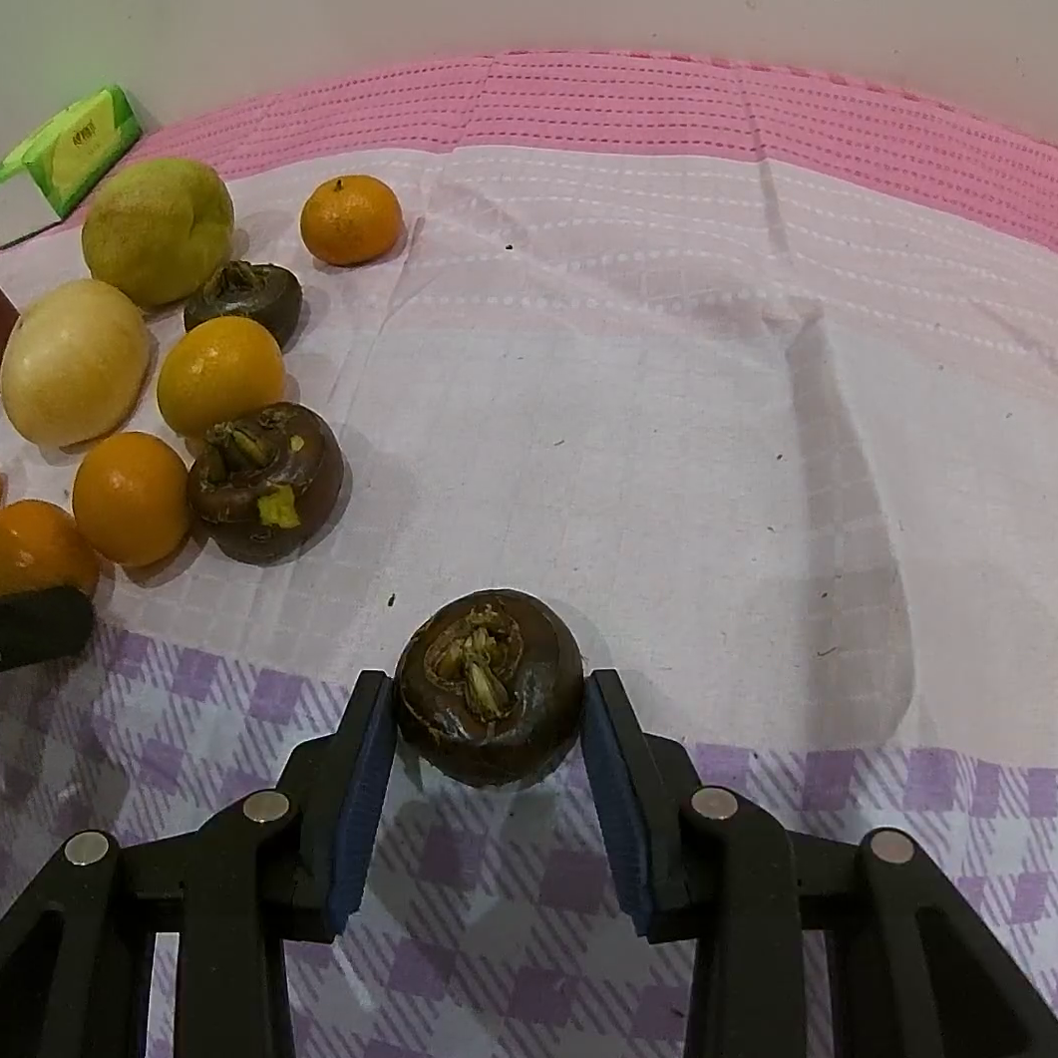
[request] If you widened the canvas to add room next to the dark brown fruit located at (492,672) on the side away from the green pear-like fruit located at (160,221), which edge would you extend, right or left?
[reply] right
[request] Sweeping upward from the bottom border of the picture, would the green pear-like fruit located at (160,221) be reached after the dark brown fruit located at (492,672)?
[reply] yes
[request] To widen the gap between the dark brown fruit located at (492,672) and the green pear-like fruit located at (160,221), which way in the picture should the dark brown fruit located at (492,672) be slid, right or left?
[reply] right
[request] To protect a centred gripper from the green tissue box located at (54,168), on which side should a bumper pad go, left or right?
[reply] left
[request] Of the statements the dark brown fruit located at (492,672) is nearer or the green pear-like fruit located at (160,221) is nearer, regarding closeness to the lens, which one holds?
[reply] the dark brown fruit is nearer
